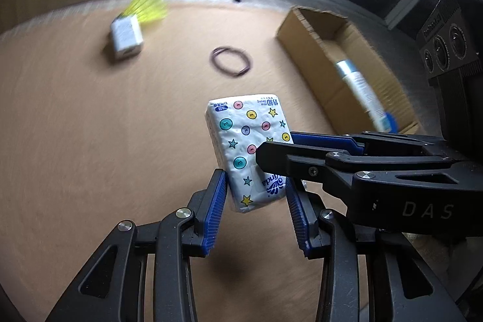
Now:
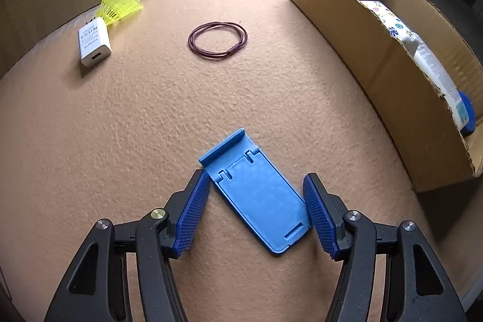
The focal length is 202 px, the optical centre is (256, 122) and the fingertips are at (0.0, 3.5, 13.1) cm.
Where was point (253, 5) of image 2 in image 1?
[251, 37]
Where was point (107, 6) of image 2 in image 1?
[139, 7]
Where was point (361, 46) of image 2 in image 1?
[323, 80]
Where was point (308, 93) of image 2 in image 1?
[289, 105]
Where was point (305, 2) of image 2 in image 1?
[289, 43]
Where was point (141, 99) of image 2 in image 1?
[177, 98]
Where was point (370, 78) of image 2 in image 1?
[326, 99]
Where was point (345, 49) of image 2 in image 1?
[312, 80]
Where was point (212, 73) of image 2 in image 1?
[230, 85]
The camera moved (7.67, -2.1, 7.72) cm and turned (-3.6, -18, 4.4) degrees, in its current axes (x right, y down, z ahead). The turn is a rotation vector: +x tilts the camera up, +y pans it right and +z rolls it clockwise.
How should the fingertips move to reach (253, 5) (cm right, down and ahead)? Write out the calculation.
Same point in image 1: (251, 37)
Lens distortion: large, but it has little effect on this depth
Without the rotation = (251, 37) rotated by (3.6, 18, -4.4) degrees = (309, 16)
Parallax in x = 309 - 253 = 56 px
Pixels from centre = 309 - 256 = 53 px
Depth = (focal length * move right - pixels from centre * move ahead) / parallax = (202 * 7.67 - 53 * 7.72) / 56 = (1549.34 - 409.16) / 56 = 1140.18 / 56 = 20.4 cm
Right of the camera ≈ -0.4 cm
Down from the camera ≈ -13.4 cm
From the fingertips = (right, down, depth) - fingertips = (-0.4, -13.4, 20.4) - (0.0, 3.5, 13.1) = (-0.4, -16.9, 7.3) cm
Would closing now pinch that exact spot? no
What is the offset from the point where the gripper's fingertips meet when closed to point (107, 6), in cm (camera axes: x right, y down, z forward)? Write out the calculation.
Same point in image 1: (139, 7)
Lens distortion: too large to triangulate
Depth by eye ≈ 16.3 cm
Right of the camera ≈ -18.0 cm
Down from the camera ≈ -14.0 cm
From the fingertips = (right, down, depth) - fingertips = (-18.0, -14.0, 16.3) - (0.0, 3.5, 13.1) = (-18.0, -17.5, 3.2) cm
Would closing now pinch that exact spot? no
